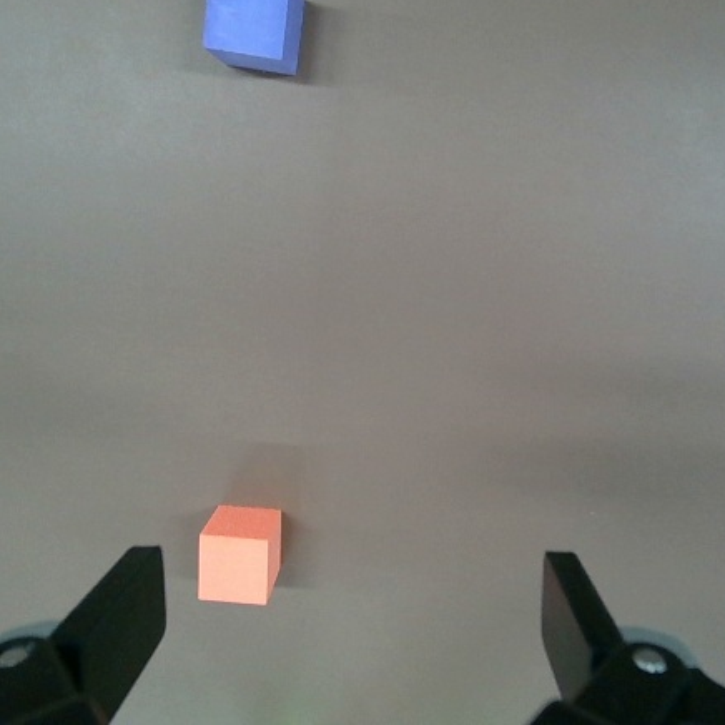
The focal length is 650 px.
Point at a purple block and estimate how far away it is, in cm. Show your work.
Location: (255, 17)
Opposite edges: (205, 13), (304, 25)
Apparent span = sqrt((304 - 205)^2 + (25 - 13)^2) = 100 px
Actual span: about 7.6 cm
Distance = focal length * actual span / apparent span = 650 * 7.6 / 100 = 49.4 cm
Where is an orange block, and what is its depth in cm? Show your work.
Location: (238, 554)
Opposite edges: (240, 506), (240, 602)
Apparent span = 602 - 506 = 96 px
Actual span: about 8.4 cm
Distance = focal length * actual span / apparent span = 650 * 8.4 / 96 = 56.9 cm
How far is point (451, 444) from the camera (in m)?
0.592
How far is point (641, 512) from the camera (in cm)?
60.2
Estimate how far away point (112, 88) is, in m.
0.534
